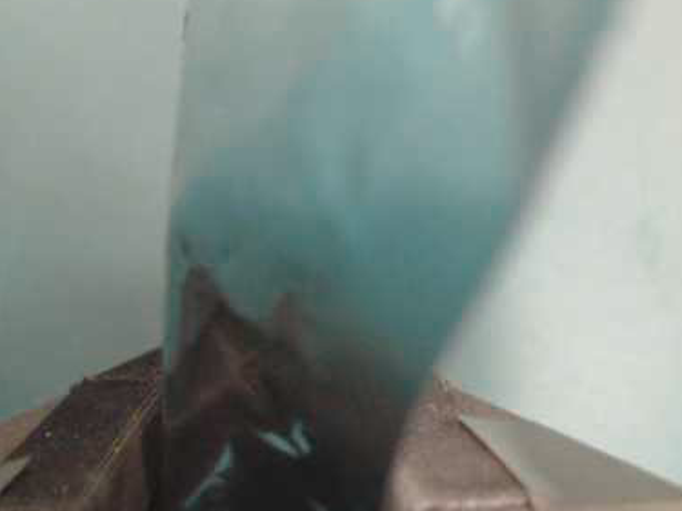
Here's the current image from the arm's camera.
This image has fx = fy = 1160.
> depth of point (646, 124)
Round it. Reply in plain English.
Relative to the camera, point (646, 124) sits at a depth of 20 centimetres.
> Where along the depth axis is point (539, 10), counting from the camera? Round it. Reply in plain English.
The camera's distance to point (539, 10) comes out to 22 centimetres.
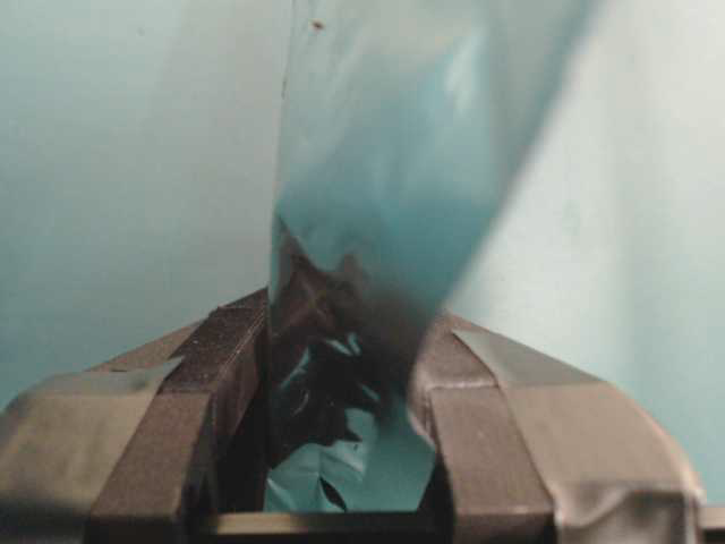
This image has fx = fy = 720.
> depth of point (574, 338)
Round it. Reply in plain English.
Relative to the camera, point (574, 338) sits at a depth of 17 centimetres.
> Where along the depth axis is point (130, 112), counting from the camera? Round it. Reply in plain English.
The camera's distance to point (130, 112) comes out to 18 centimetres.
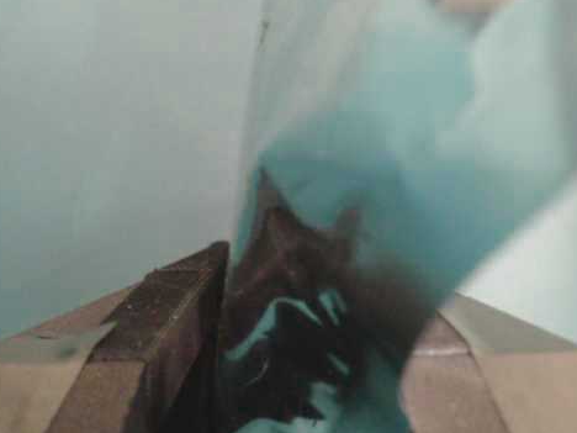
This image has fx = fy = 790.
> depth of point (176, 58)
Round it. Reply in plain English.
Relative to the camera, point (176, 58) sits at a depth of 19 centimetres.
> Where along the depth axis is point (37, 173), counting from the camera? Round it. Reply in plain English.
The camera's distance to point (37, 173) comes out to 16 centimetres.
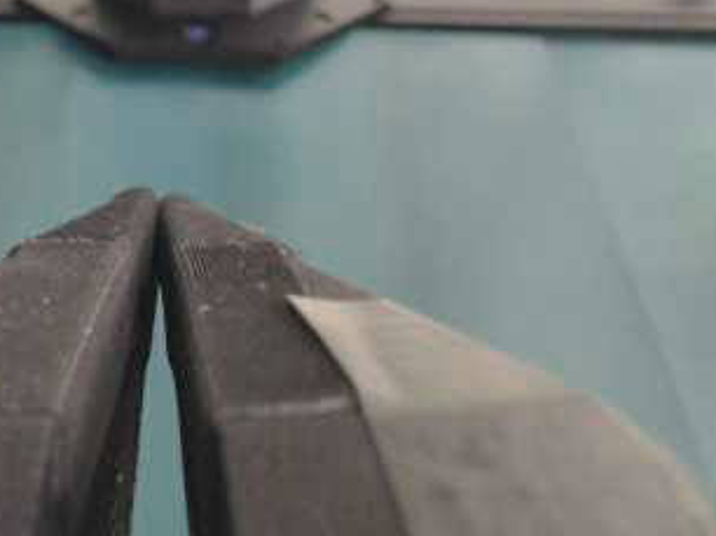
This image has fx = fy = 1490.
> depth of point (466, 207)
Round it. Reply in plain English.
Relative to the camera, point (466, 207) sits at a depth of 60 centimetres.
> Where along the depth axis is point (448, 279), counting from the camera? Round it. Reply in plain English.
The camera's distance to point (448, 279) comes out to 56 centimetres.
